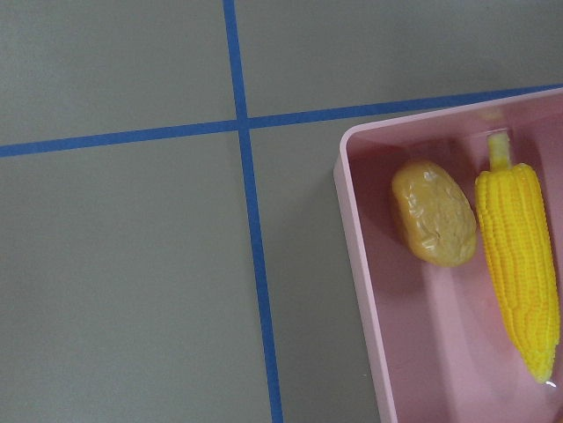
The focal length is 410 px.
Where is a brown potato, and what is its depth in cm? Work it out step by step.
Pixel: (433, 213)
Edges: (412, 161), (453, 265)
Span in the image = √((453 − 412)² + (265 − 161)²) = 112 px
Real span ≈ 9.1 cm
Distance = focal length × real span / span in the image = 410 × 9.1 / 112 = 33.3 cm
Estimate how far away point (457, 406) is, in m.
0.37
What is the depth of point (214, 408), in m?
0.37
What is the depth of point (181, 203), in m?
0.37
